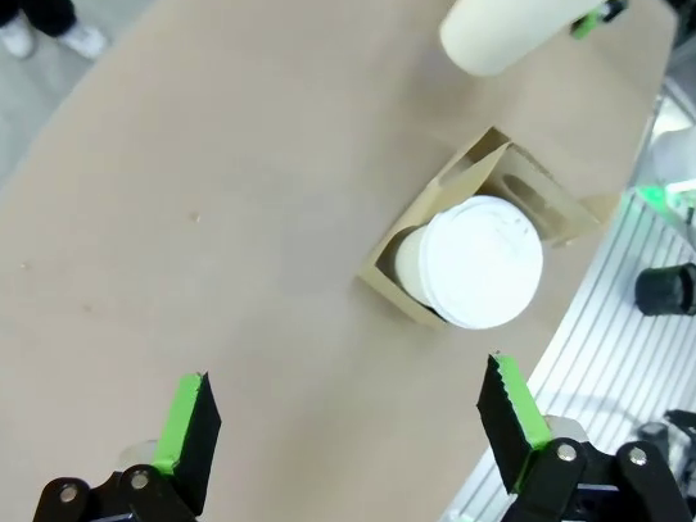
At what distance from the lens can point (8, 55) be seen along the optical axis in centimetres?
129.1

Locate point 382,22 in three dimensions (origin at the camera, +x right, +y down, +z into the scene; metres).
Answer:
(0.043, -0.282, 0.502)

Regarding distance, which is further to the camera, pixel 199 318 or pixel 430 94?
pixel 430 94

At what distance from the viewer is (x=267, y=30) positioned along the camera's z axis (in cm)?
48.2

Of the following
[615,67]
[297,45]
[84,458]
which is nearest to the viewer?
[84,458]

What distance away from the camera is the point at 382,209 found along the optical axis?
1.566ft

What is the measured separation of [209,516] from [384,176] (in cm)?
40.3

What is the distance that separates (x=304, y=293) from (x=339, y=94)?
0.713 ft

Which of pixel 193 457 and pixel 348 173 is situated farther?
pixel 348 173

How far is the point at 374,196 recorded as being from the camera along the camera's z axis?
478 millimetres

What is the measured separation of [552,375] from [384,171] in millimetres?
420

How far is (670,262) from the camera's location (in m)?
0.725

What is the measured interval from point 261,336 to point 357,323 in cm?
9.6

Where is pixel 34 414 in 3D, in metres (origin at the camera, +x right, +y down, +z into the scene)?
(-0.336, 0.167, 0.403)

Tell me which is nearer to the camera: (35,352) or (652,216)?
(35,352)

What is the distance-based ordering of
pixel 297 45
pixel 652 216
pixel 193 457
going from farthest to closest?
1. pixel 652 216
2. pixel 297 45
3. pixel 193 457

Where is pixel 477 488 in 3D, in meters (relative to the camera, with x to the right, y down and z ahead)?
(0.193, 0.333, 0.614)

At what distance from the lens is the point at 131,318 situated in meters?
0.431

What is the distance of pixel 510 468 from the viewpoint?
104 mm

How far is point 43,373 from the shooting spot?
0.410m

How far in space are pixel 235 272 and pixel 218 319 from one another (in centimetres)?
5.0

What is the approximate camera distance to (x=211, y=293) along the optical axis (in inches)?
17.54

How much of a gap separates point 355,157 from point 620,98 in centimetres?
39.7
